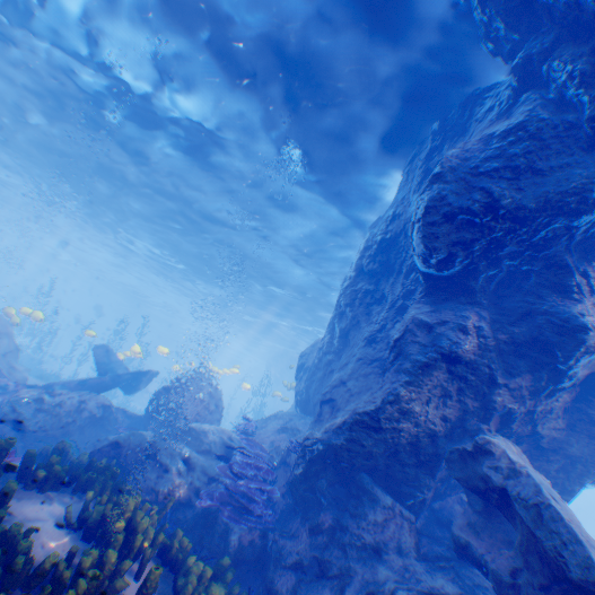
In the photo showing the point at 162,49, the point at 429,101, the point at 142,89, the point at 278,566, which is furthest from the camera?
the point at 142,89

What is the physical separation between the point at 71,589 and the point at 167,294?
41.6 m

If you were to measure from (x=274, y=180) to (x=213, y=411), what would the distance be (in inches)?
378

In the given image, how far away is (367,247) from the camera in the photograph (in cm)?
1224

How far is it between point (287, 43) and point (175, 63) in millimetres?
4017

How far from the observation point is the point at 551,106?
21.7 ft

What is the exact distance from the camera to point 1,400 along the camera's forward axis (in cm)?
1232

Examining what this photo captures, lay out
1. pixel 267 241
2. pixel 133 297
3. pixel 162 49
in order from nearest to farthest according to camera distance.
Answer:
pixel 162 49, pixel 267 241, pixel 133 297

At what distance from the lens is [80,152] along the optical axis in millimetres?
18512

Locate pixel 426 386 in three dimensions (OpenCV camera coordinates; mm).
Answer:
(2495, 1732, 7068)

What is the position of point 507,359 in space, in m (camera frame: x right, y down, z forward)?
(4.17, 1.23, 7.27)

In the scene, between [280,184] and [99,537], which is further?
[280,184]

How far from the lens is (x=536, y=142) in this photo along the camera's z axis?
20.9ft

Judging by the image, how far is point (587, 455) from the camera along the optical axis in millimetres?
8264

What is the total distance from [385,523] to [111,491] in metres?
5.10

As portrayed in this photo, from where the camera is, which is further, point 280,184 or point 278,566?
point 280,184

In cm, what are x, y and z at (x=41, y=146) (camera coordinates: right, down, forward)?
(-1397, -824, 1943)

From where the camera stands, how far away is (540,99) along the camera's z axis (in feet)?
22.1

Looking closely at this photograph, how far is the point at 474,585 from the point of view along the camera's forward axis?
5540 mm

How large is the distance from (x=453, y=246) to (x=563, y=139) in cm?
245

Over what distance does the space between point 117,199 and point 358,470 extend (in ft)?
71.0

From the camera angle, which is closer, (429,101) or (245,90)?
(429,101)

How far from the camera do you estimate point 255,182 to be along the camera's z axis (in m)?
15.3
